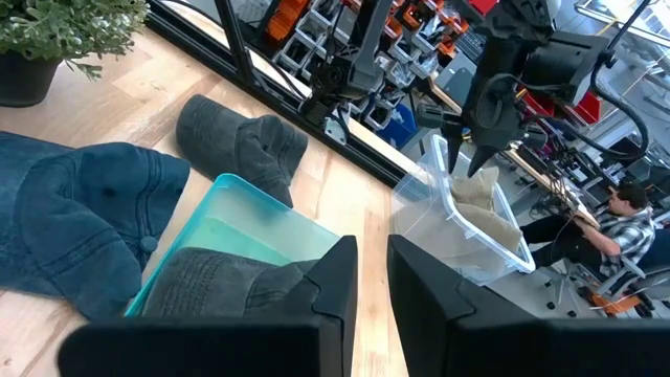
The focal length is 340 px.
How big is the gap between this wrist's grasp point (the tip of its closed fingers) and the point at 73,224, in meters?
0.256

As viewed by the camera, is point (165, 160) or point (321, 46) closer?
point (165, 160)

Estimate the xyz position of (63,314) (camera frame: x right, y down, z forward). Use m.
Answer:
(-0.212, 0.095, 0.260)

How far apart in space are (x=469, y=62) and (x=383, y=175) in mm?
1708

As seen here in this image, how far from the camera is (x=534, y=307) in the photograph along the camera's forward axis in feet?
9.055

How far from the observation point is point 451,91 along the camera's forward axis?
217.2 centimetres

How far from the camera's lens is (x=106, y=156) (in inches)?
12.08

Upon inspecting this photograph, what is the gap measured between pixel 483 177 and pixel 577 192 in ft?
8.799

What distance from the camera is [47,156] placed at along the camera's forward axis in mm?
283

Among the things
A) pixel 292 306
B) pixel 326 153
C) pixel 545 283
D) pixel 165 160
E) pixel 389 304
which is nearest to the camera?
pixel 292 306

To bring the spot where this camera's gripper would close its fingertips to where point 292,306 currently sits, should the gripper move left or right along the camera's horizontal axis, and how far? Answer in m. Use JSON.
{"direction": "left", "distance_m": 0.019}

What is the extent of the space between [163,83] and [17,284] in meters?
0.342

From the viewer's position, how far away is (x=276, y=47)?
2.495m

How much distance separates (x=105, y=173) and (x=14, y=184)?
0.063 meters

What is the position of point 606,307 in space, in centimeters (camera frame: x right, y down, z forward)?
(273.6, 117.6, 340.3)

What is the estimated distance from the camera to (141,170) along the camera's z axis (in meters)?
0.330

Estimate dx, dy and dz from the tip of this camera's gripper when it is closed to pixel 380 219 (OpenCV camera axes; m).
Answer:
(0.070, 0.033, 0.516)

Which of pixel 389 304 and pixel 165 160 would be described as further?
pixel 389 304

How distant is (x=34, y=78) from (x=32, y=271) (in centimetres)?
19.7

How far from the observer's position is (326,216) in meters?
0.536

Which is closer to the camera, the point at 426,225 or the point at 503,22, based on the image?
the point at 503,22

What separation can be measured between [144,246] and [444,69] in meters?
2.170

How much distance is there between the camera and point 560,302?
124.12 inches

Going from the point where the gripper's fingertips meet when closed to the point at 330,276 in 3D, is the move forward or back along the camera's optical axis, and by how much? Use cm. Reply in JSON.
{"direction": "back", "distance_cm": 3.4}

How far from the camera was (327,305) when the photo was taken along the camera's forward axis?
0.206 ft

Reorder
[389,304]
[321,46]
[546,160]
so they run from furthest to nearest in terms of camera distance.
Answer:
[546,160] > [321,46] > [389,304]

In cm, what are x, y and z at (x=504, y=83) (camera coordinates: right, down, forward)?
(21.3, -13.8, 43.0)
